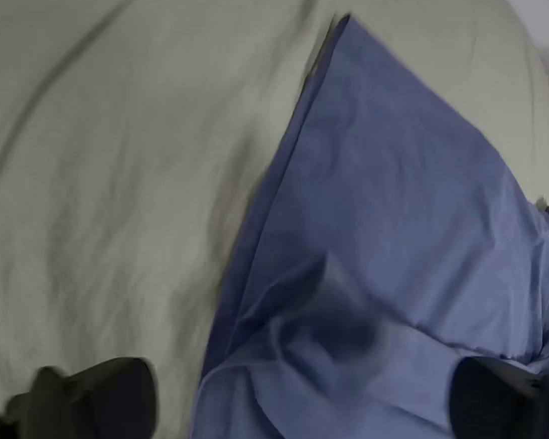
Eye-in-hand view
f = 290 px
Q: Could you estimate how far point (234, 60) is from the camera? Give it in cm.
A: 15.4 centimetres
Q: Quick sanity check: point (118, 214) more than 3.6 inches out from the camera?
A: yes
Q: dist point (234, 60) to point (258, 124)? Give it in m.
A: 0.044 metres
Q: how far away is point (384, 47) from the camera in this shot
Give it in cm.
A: 20.2 centimetres
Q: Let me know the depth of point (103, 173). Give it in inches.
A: 5.0 inches
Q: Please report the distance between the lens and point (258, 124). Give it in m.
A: 0.158 metres
